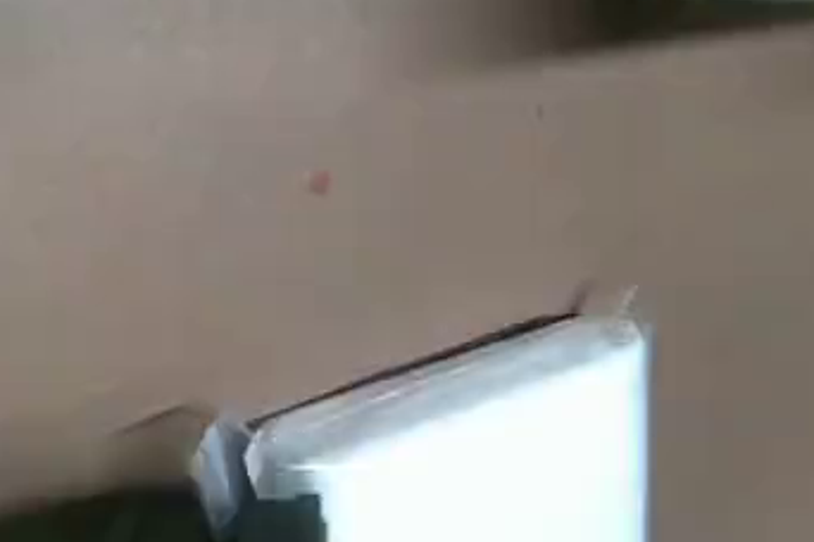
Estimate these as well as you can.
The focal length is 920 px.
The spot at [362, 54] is 0mm above the table.
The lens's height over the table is 140mm.
